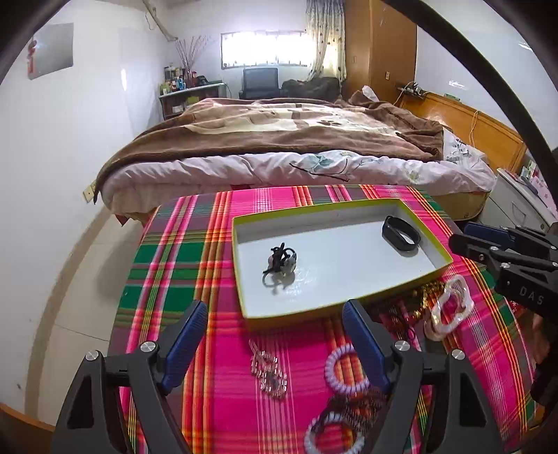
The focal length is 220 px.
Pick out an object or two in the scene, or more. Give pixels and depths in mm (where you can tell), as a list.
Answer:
- bed [279, 147]: 666 mm
- charm [279, 262]: 240 mm
- clear wavy bangle [450, 307]
- clear hair clip [269, 370]
- purple spiral tie [344, 367]
- black wristband [401, 234]

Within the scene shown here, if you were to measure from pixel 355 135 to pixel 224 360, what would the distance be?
1.035m

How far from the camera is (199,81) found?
6.331ft

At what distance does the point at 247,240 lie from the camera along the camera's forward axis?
0.972 ft

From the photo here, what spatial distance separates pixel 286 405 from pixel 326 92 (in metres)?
2.675

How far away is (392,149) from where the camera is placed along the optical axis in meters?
0.785

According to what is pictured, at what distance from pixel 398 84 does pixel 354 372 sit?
2.457 m

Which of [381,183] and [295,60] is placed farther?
[295,60]

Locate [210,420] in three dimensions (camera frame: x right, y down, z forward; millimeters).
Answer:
(-59, 156, 136)

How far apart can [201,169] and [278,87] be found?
2274 mm

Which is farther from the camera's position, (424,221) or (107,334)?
(107,334)

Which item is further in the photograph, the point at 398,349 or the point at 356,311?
the point at 356,311

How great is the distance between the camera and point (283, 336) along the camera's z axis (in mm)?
202

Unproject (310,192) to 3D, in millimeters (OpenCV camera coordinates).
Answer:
(64, -97, 390)

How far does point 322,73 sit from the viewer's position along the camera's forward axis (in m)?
2.028

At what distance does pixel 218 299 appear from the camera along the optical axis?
23.2 centimetres

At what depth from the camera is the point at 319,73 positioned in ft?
6.621

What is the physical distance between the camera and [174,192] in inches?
24.78
